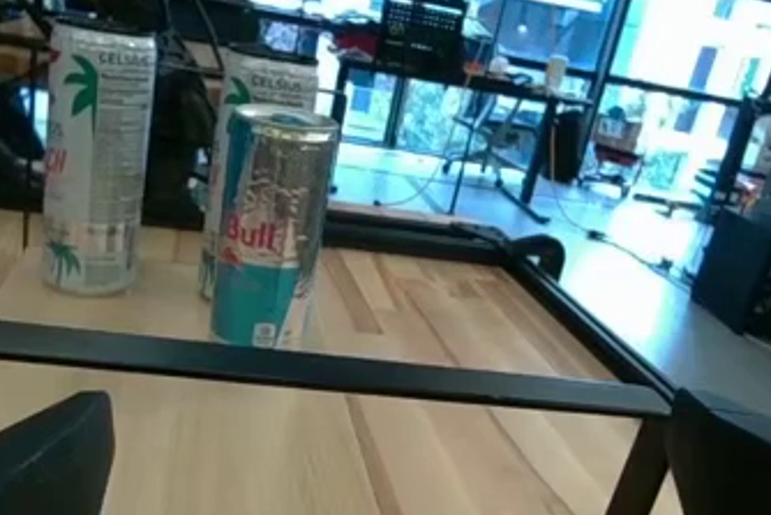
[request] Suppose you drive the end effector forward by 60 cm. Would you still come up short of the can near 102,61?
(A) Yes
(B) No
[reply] B
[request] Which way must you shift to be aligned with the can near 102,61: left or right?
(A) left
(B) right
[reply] A
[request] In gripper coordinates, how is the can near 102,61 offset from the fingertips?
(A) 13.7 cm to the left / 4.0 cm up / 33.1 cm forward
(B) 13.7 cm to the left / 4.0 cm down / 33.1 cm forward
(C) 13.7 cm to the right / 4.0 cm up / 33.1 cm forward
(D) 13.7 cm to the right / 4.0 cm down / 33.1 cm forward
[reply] A
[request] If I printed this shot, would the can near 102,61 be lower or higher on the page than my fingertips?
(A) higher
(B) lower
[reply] A
